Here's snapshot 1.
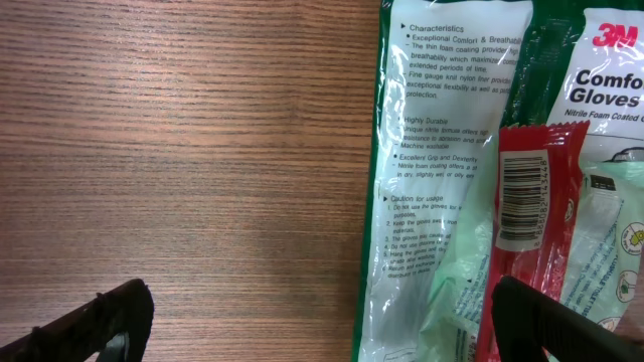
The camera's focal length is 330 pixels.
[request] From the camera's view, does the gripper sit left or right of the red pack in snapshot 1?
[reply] left
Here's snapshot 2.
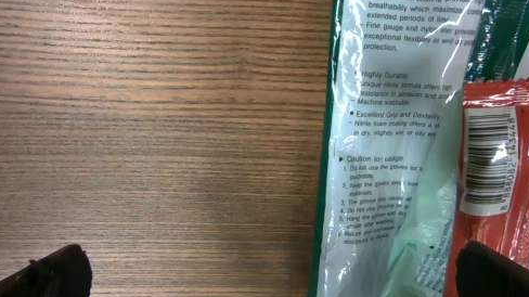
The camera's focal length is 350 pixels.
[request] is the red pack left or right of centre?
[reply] right
